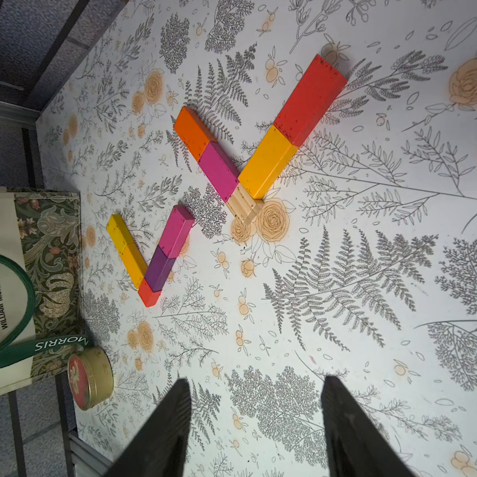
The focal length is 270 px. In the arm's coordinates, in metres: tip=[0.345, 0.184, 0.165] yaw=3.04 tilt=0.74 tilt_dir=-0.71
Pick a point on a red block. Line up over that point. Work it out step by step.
Red block: at (310, 103)
Spot straight below the gripper: (368, 296)
Error right in the image ~ -0.047 m
Error up in the image ~ 0.148 m
Image right, in the arm's axes = (cos(yaw), sin(yaw)) = (cos(3.04), sin(3.04)) = (-0.995, 0.101)
Image up, in the arm's axes = (-sin(yaw), cos(yaw)) = (-0.101, -0.995)
Move = error right * image right + error up * image up = -0.047 * (-0.995, 0.101) + 0.148 * (-0.101, -0.995) = (0.032, -0.152) m
Goal = tip + move = (0.345, 0.184) + (0.032, -0.152) = (0.377, 0.032) m
Length of the move = sqrt(0.032**2 + (-0.152)**2) = 0.155 m
Already lined up (within 0.02 m)? 0.155 >= 0.02, so no
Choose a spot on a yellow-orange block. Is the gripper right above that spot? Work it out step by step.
Yellow-orange block: at (267, 165)
Spot straight below the gripper: (368, 296)
Error right in the image ~ -0.089 m
Error up in the image ~ 0.105 m
Image right, in the arm's axes = (cos(yaw), sin(yaw)) = (cos(3.04), sin(3.04)) = (-0.995, 0.101)
Image up, in the arm's axes = (-sin(yaw), cos(yaw)) = (-0.101, -0.995)
Move = error right * image right + error up * image up = -0.089 * (-0.995, 0.101) + 0.105 * (-0.101, -0.995) = (0.078, -0.113) m
Goal = tip + move = (0.345, 0.184) + (0.078, -0.113) = (0.423, 0.071) m
Length of the move = sqrt(0.078**2 + (-0.113)**2) = 0.137 m
Lined up (within 0.02 m)? 0.137 >= 0.02, so no
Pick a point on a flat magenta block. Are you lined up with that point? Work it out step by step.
Flat magenta block: at (220, 171)
Spot straight below the gripper: (368, 296)
Error right in the image ~ -0.149 m
Error up in the image ~ 0.105 m
Image right, in the arm's axes = (cos(yaw), sin(yaw)) = (cos(3.04), sin(3.04)) = (-0.995, 0.101)
Image up, in the arm's axes = (-sin(yaw), cos(yaw)) = (-0.101, -0.995)
Move = error right * image right + error up * image up = -0.149 * (-0.995, 0.101) + 0.105 * (-0.101, -0.995) = (0.138, -0.120) m
Goal = tip + move = (0.345, 0.184) + (0.138, -0.120) = (0.483, 0.064) m
Length of the move = sqrt(0.138**2 + (-0.120)**2) = 0.183 m
Lined up (within 0.02 m)? 0.183 >= 0.02, so no
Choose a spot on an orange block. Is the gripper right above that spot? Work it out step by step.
Orange block: at (193, 132)
Spot straight below the gripper: (368, 296)
Error right in the image ~ -0.189 m
Error up in the image ~ 0.150 m
Image right, in the arm's axes = (cos(yaw), sin(yaw)) = (cos(3.04), sin(3.04)) = (-0.995, 0.101)
Image up, in the arm's axes = (-sin(yaw), cos(yaw)) = (-0.101, -0.995)
Move = error right * image right + error up * image up = -0.189 * (-0.995, 0.101) + 0.150 * (-0.101, -0.995) = (0.173, -0.168) m
Goal = tip + move = (0.345, 0.184) + (0.173, -0.168) = (0.518, 0.016) m
Length of the move = sqrt(0.173**2 + (-0.168)**2) = 0.241 m
Lined up (within 0.02 m)? 0.241 >= 0.02, so no
